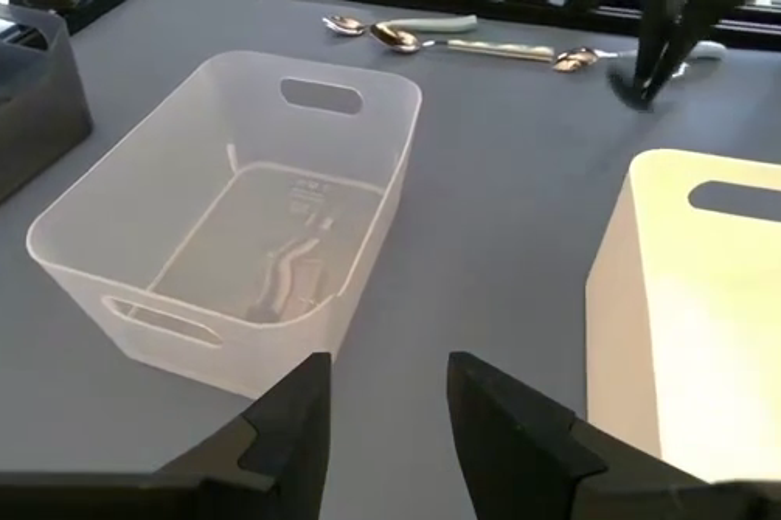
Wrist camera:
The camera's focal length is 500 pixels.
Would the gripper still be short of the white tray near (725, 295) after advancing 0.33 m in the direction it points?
nope
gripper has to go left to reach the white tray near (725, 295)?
nope
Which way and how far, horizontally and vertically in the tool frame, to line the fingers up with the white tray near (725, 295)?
0.209 m right / 0.048 m down
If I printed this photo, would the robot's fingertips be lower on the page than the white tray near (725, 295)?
yep
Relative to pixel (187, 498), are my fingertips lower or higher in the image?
higher
